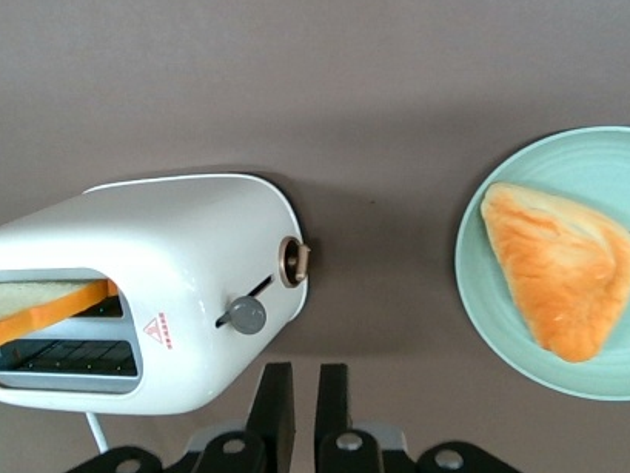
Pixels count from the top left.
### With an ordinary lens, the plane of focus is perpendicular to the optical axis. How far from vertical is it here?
62°

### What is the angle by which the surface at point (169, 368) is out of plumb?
89°

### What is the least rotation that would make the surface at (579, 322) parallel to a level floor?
33°

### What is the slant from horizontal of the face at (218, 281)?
83°

